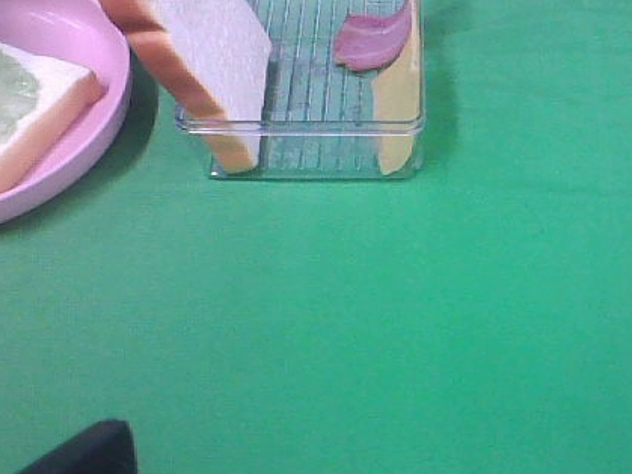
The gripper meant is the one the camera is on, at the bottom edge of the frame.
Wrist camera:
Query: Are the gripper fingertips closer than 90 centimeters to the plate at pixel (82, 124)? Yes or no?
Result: yes
